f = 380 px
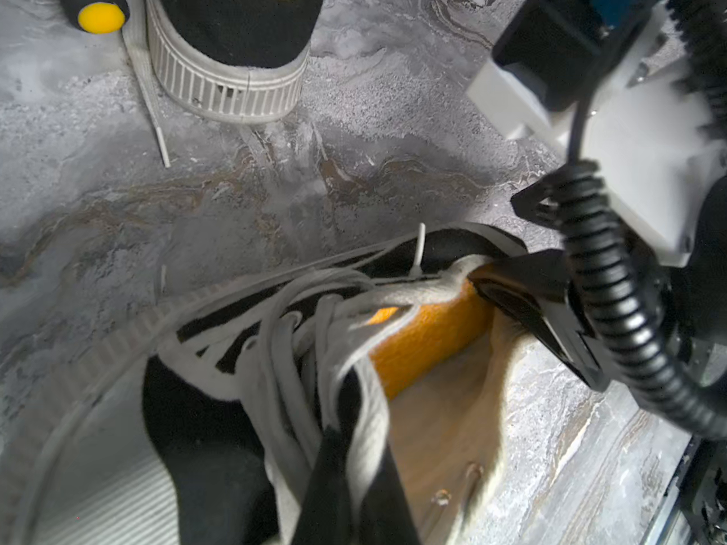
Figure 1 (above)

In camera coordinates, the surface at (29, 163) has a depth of six inches.
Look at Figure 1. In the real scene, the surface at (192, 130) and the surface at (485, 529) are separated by eleven inches, point to point.
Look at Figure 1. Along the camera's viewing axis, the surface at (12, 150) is six inches out.
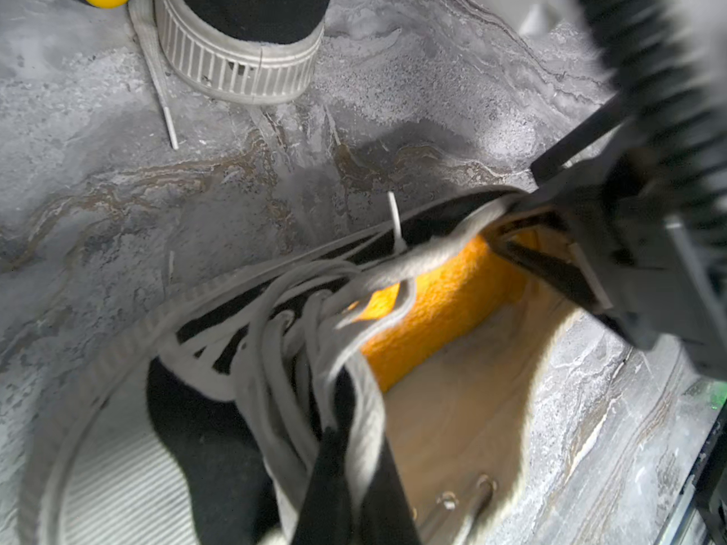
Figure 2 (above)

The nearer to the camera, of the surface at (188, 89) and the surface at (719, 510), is the surface at (188, 89).
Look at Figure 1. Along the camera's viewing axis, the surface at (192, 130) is seven inches out.
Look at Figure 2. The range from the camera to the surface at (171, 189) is seven inches.
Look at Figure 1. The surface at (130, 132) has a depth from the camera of seven inches.
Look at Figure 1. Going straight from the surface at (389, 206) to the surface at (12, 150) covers seven inches.
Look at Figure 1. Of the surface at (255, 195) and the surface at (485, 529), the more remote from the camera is the surface at (485, 529).
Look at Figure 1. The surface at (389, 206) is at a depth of nine inches.
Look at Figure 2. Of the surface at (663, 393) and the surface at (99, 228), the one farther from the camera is the surface at (663, 393).
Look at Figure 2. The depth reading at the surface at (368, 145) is eight inches.
